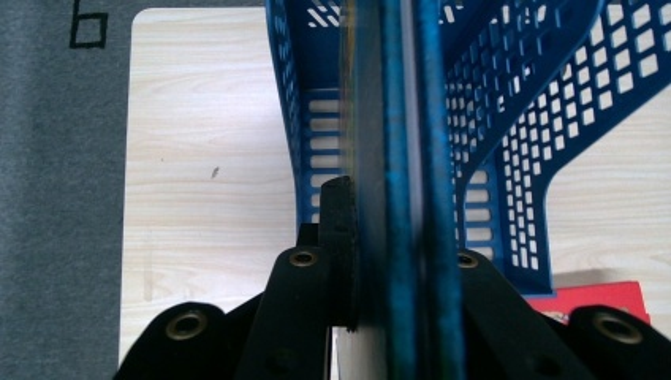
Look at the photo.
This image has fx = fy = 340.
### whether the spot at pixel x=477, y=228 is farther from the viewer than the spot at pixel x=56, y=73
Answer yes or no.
No

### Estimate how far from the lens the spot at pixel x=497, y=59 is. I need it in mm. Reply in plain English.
About 267 mm from the camera.

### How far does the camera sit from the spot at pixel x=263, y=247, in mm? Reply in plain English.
It's about 416 mm away.

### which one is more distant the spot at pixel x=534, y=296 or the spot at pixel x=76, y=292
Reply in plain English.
The spot at pixel x=76, y=292 sits farther back.

